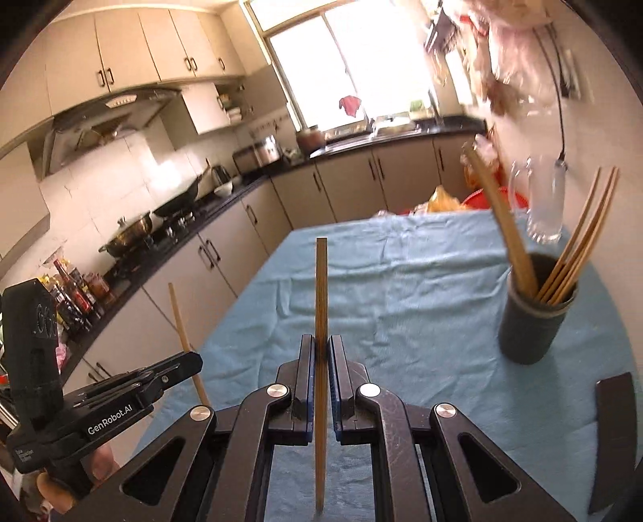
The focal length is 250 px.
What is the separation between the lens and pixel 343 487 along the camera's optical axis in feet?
0.559

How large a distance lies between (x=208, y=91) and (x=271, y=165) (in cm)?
80.9

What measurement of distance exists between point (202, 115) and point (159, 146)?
37.7 centimetres

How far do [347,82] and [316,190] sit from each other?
1.009 metres

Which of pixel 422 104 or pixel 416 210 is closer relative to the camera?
pixel 416 210

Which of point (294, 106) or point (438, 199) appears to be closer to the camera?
point (438, 199)

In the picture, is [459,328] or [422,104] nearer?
[459,328]

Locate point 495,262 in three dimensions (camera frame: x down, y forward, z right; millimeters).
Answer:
(-25, 325, 291)

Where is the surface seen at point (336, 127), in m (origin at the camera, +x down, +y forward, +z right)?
(-1.256, 1.780, 0.162)

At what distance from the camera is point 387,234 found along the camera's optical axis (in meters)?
0.509

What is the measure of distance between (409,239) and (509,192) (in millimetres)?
235

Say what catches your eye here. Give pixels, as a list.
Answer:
- dark cylindrical holder (530, 321)

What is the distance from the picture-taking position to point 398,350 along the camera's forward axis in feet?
0.930

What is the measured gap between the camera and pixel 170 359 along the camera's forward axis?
0.155m

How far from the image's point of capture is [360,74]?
1.406 meters

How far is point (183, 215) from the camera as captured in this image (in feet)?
4.012

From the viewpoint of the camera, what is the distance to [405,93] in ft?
4.523

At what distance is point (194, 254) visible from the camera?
105.7 centimetres
